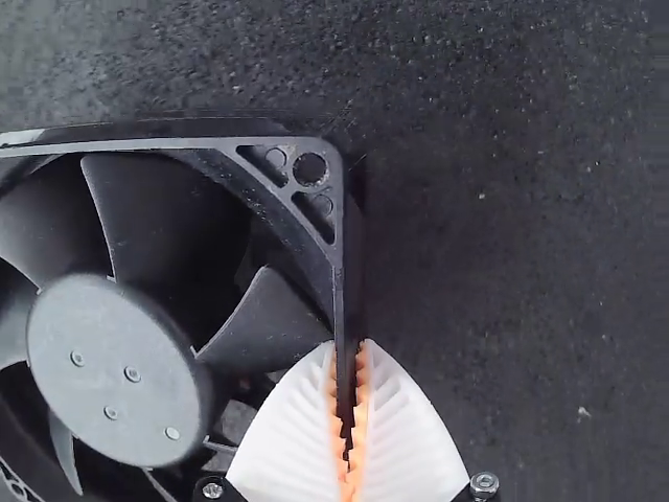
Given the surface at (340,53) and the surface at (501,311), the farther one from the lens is the surface at (501,311).
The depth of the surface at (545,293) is 15.0 cm.
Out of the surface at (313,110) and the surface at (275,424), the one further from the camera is the surface at (313,110).
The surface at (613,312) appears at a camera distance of 14.9 cm.
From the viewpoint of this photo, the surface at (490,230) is 14.5 cm away.
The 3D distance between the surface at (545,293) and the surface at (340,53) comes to 8.3 cm.
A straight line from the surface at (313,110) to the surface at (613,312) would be 10.1 cm long.
